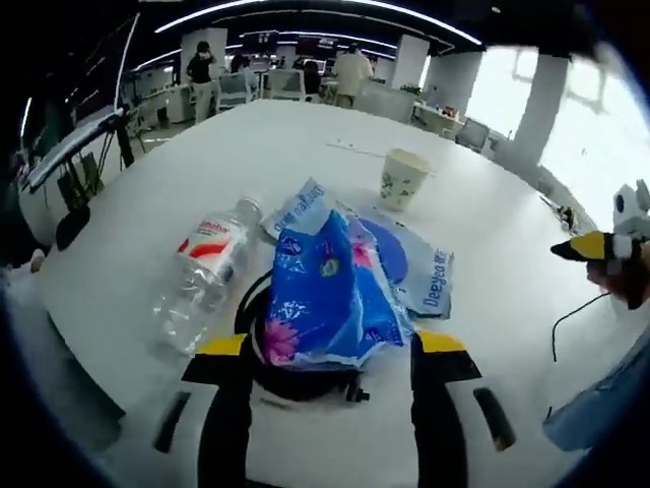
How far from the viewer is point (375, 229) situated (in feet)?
0.850

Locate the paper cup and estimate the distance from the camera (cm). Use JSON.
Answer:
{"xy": [403, 178], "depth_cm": 27.4}

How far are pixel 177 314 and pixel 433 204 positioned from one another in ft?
1.324

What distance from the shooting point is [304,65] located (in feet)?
6.940

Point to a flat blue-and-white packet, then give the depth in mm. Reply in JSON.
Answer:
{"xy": [417, 269], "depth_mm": 225}

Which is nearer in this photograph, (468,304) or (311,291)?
(311,291)

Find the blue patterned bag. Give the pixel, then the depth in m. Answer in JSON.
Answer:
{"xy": [327, 296], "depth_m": 0.157}

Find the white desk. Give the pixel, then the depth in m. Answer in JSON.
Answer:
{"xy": [151, 202], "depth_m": 0.244}

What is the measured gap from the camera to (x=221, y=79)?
1901 mm

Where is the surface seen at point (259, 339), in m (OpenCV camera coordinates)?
(-0.055, 0.074, 0.144)

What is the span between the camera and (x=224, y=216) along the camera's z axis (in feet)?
0.571

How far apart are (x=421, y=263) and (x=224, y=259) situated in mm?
202

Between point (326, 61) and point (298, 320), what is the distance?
3655mm

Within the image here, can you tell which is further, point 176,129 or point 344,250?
point 176,129

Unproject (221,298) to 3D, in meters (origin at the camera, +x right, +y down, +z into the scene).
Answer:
(-0.088, 0.045, 0.151)

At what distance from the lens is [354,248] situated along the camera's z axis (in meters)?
0.217

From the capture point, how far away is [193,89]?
2343 millimetres

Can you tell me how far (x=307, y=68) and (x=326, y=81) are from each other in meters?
0.618

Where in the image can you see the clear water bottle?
(203, 269)

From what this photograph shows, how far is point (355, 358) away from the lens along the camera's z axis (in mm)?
111

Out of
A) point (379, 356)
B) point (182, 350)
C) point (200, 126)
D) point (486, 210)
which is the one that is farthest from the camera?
point (200, 126)

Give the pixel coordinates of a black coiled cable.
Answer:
(289, 371)

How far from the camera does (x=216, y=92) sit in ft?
6.923
